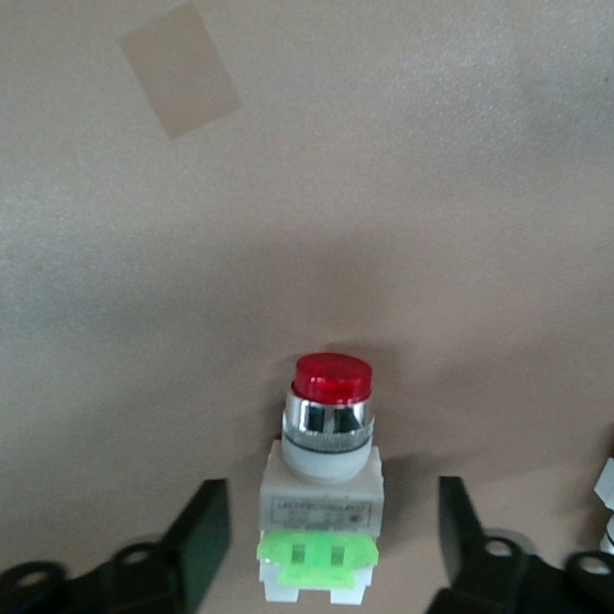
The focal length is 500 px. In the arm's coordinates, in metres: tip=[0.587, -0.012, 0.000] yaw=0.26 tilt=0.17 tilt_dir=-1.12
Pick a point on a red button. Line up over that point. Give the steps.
Red button: at (322, 493)
Spot straight below the gripper: (334, 500)
Offset right in the picture ≈ -0.002 m
Offset up in the picture ≈ 0.014 m
Picture right, in the arm's axes = (cos(yaw), sin(yaw)) = (cos(0.26), sin(0.26)) = (0.966, 0.257)
Picture up, in the arm's axes = (-sin(yaw), cos(yaw)) = (-0.257, 0.966)
Move = offset right × picture right + offset up × picture up = -0.002 × (0.966, 0.257) + 0.014 × (-0.257, 0.966) = (-0.006, 0.013) m
Goal = tip + move = (0.587, -0.012) + (-0.006, 0.013) = (0.581, 0.001) m
Distance to move = √((-0.006)² + 0.013²) = 0.014 m
Lined up before moving (within 0.02 m)? 0.014 < 0.02, so yes
